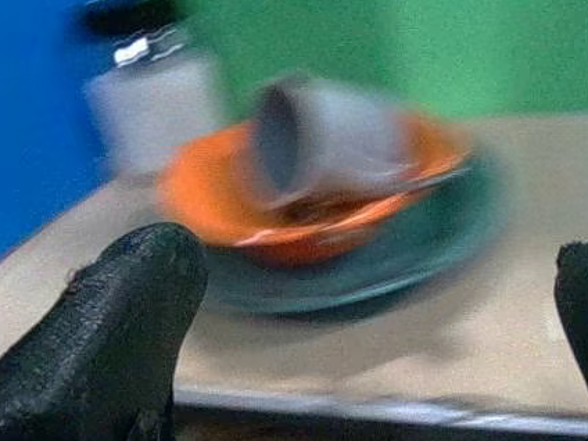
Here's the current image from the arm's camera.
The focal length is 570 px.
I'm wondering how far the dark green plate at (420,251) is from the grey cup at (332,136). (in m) ~0.084 meters
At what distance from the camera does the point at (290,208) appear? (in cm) ~35.1 centimeters
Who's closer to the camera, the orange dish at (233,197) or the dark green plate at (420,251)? the dark green plate
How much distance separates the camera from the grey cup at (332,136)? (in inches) ~12.8 inches
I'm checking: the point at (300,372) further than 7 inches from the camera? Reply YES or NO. YES
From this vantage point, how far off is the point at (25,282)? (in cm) ~41.8 centimeters
